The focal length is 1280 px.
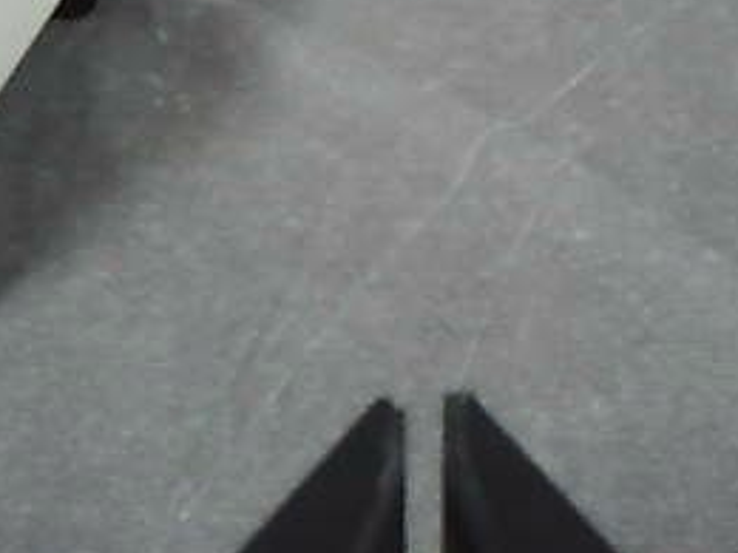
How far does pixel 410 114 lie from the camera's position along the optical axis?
0.37 metres

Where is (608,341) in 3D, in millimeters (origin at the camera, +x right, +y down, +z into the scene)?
(55, 15, 294)

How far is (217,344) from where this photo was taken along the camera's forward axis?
0.971 ft

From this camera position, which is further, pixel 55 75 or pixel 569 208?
pixel 55 75

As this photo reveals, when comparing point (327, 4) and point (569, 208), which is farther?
point (327, 4)

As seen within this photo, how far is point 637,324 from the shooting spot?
0.30 meters

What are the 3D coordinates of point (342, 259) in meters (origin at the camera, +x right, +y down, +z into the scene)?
(-0.007, -0.004, 0.318)

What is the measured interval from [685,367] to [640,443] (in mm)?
26

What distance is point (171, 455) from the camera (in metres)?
0.27

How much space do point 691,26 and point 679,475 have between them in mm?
189

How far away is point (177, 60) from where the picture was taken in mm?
390

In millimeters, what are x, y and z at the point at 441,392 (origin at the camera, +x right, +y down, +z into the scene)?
(16, 25, 284)

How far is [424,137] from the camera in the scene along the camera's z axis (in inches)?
14.10

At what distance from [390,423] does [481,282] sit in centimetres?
19.5

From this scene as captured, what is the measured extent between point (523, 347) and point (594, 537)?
200 mm

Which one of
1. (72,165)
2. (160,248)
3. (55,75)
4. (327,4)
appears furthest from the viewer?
(327,4)

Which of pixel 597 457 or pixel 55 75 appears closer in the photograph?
pixel 597 457

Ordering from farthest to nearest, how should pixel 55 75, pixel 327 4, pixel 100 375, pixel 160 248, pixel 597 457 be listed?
pixel 327 4 → pixel 55 75 → pixel 160 248 → pixel 100 375 → pixel 597 457

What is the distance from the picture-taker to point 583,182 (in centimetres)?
34.1

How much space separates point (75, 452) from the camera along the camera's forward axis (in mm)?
273

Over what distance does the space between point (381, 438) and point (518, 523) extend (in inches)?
0.75

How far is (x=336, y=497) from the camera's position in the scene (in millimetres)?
101
